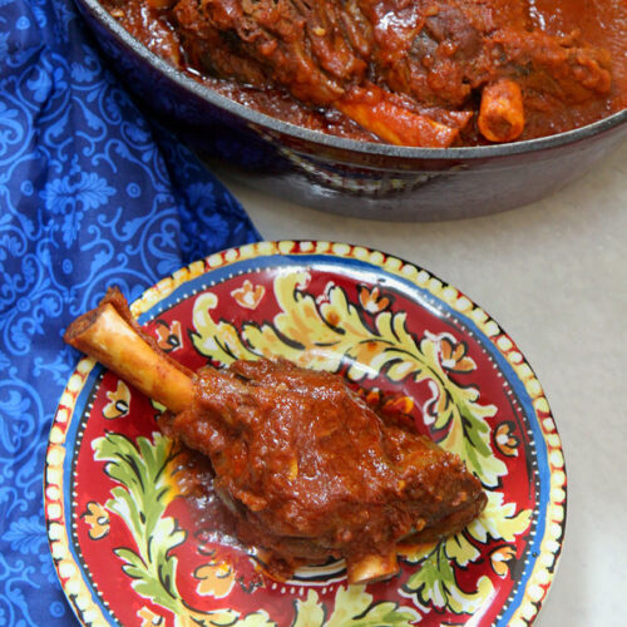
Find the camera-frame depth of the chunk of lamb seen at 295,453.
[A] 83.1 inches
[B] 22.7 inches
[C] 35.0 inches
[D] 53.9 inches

[B] 22.7 inches

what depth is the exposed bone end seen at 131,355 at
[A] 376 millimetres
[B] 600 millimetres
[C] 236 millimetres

[B] 600 millimetres

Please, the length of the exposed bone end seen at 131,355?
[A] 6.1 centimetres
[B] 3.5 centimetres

[A] 6.1 centimetres

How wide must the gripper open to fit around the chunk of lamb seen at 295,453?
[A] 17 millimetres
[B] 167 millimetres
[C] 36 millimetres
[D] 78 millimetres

[D] 78 millimetres

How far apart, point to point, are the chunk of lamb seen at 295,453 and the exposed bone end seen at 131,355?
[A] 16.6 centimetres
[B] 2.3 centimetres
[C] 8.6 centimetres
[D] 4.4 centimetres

[C] 8.6 centimetres

